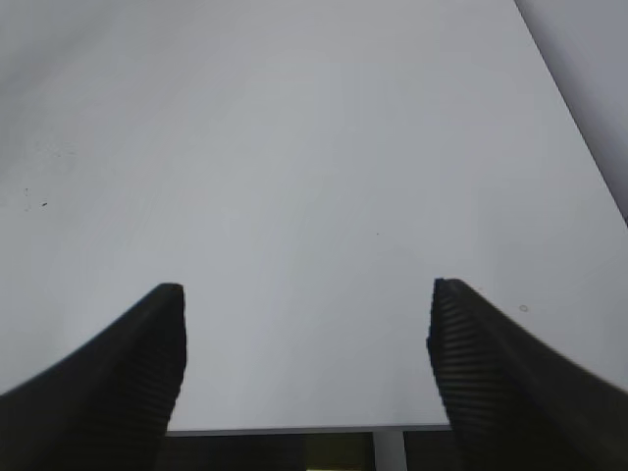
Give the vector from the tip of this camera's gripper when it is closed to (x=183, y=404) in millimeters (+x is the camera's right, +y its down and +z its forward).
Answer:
(-87, 98, 200)

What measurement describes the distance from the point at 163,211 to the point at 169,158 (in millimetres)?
61

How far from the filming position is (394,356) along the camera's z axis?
1.141 feet

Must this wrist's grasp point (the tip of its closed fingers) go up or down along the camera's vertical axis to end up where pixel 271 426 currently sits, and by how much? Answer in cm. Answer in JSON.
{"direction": "down", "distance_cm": 11.1}

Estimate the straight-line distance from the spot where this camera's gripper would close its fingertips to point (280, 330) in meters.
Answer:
0.242

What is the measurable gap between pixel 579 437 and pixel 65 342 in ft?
1.164

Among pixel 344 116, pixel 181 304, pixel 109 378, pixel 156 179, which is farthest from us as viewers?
pixel 344 116

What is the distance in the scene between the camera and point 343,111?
496 mm

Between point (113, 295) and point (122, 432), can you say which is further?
point (113, 295)

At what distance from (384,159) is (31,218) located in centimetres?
31.0

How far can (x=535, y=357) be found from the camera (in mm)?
83

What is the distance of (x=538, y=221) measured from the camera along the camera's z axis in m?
0.426

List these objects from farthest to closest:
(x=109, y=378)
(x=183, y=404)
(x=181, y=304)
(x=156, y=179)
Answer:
1. (x=156, y=179)
2. (x=183, y=404)
3. (x=181, y=304)
4. (x=109, y=378)

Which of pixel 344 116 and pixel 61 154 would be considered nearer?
pixel 61 154

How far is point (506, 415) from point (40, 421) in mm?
71

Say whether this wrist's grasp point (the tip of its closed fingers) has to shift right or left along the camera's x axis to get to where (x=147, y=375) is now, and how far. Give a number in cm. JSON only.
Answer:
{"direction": "left", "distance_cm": 3.2}

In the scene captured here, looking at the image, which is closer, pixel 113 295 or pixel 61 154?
pixel 113 295

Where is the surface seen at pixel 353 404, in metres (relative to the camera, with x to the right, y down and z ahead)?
(0.025, 0.127, 0.327)

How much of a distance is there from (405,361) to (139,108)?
0.348 metres

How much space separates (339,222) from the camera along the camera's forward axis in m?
0.414

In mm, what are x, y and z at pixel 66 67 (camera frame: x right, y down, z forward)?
(-264, -159, 512)

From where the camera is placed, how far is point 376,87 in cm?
52.1

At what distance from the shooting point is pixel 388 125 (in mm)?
487

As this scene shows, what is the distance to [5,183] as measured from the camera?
1.376ft

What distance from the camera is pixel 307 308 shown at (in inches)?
14.40

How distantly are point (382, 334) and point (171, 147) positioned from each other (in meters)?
0.259

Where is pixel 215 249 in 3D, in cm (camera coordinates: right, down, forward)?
(-8.2, 2.6, 39.2)
